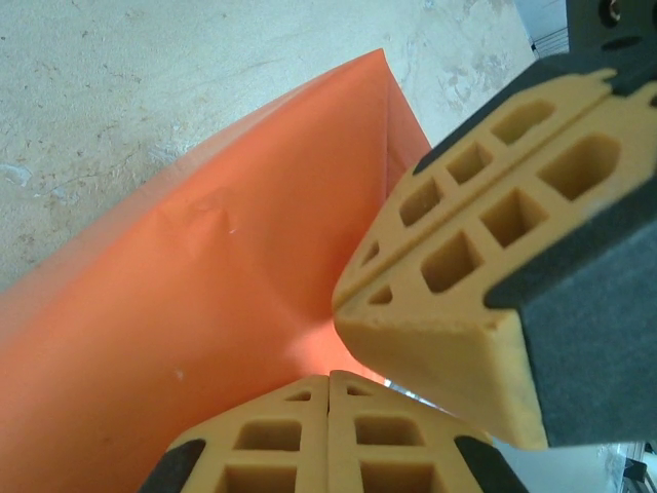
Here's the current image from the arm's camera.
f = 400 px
Which one's nearer, pixel column 272, row 90 or pixel column 262, row 259?
=> pixel column 262, row 259
Distance of pixel column 396, row 126 from the lens, in mm?
=> 113mm
From this vantage point, how far off is pixel column 327, row 411, in mm?
=> 72mm
By how much does the camera's distance to pixel column 378, row 75 exceed its distance to pixel column 306, row 295, in mm?
=> 21mm
How long would a straight line from pixel column 248, row 342 to pixel column 262, row 259 be, in mm?
=> 18mm
